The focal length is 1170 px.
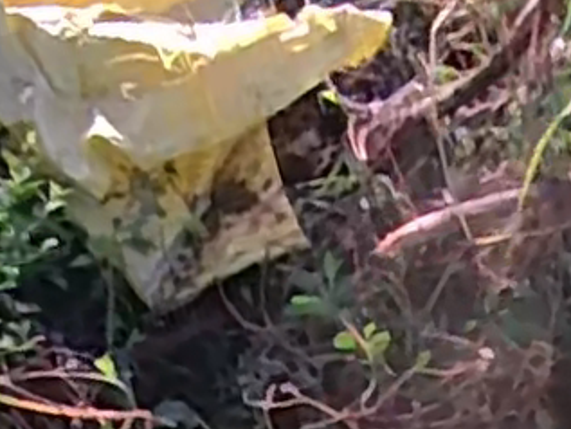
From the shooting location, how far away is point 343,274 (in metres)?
0.676

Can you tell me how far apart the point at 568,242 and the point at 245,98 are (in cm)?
20.5

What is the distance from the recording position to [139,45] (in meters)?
0.711

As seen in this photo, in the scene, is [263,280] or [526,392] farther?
[263,280]

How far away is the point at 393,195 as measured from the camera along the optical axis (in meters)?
0.724

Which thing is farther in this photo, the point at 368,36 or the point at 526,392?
the point at 368,36

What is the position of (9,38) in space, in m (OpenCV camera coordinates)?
(-0.171, -0.109, 0.719)

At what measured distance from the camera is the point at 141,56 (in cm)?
70.0

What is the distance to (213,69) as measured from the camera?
2.277ft

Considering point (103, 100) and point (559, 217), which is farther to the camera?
point (103, 100)

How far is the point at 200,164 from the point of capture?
0.748 m

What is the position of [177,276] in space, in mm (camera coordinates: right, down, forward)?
(-65, 38, 708)

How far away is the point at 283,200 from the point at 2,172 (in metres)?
0.172

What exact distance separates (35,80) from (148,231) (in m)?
0.120

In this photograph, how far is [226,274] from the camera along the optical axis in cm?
68.3

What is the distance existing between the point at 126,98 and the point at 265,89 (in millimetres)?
83

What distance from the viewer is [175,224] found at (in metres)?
0.698

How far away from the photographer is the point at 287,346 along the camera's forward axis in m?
0.667

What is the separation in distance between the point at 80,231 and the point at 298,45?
172 millimetres

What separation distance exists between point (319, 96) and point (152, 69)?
117 mm

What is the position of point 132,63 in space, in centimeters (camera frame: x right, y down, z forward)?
(-9.3, -9.1, 70.6)
